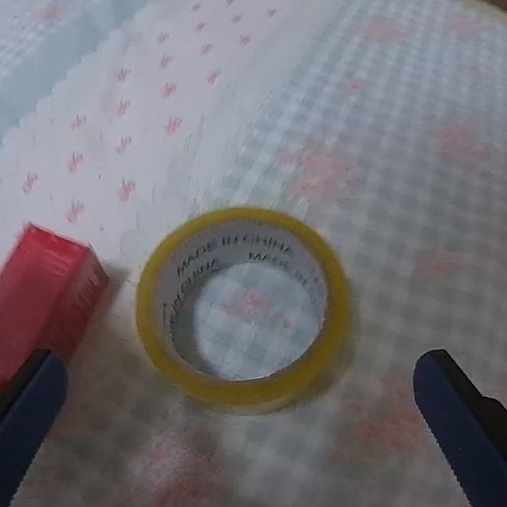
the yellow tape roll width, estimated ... 3.6 in
